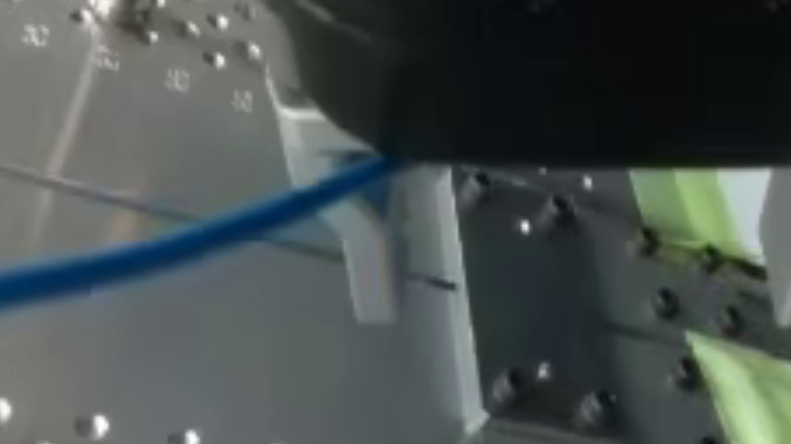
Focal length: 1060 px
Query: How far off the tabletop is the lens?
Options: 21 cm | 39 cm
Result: 21 cm
